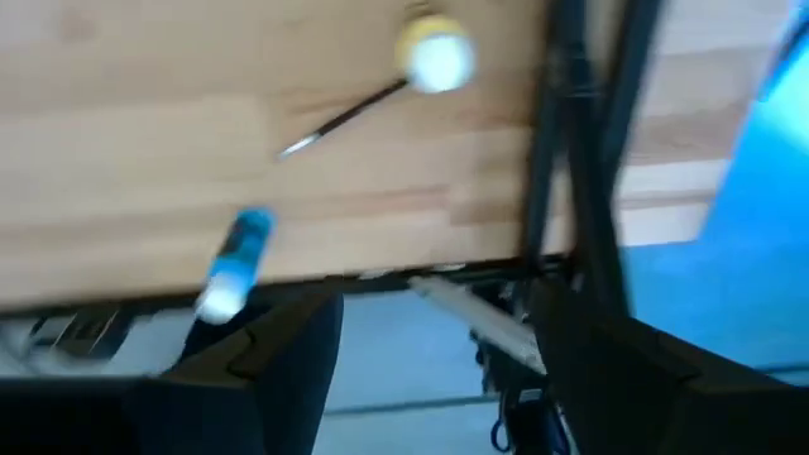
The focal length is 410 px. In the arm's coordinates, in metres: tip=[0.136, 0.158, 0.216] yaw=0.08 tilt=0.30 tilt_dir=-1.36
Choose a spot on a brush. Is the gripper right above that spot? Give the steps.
Brush: pixel (348, 114)
Where the gripper would land: (405, 55)
Error right in the image: about -0.043 m
Error up in the image: about -0.042 m
Image right, in the arm's axes = (cos(yaw), sin(yaw)) = (cos(0.08), sin(0.08)) = (0.997, 0.080)
Image up, in the arm's axes = (-sin(yaw), cos(yaw)) = (-0.080, 0.997)
Move = error right * image right + error up * image up = -0.043 * (0.997, 0.080) + (-0.042) * (-0.080, 0.997) = (-0.040, -0.045) m
Goal = tip + move = (0.136, 0.158) + (-0.040, -0.045) = (0.096, 0.113) m
Distance to move = sqrt((-0.040)^2 + (-0.045)^2) = 0.060 m
Lined up (within 0.02 m)? 0.060 >= 0.02, so no
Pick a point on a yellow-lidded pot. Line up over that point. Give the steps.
Yellow-lidded pot: pixel (435, 57)
Where the gripper would land: (405, 55)
Error right in the image: about 0.011 m
Error up in the image: about 0.023 m
Image right, in the arm's axes = (cos(yaw), sin(yaw)) = (cos(0.08), sin(0.08)) = (0.997, 0.080)
Image up, in the arm's axes = (-sin(yaw), cos(yaw)) = (-0.080, 0.997)
Move = error right * image right + error up * image up = 0.011 * (0.997, 0.080) + 0.023 * (-0.080, 0.997) = (0.009, 0.024) m
Goal = tip + move = (0.136, 0.158) + (0.009, 0.024) = (0.145, 0.182) m
Distance to move = sqrt(0.009^2 + 0.024^2) = 0.026 m
Lined up to begin with (within 0.02 m)? 0.026 >= 0.02, so no
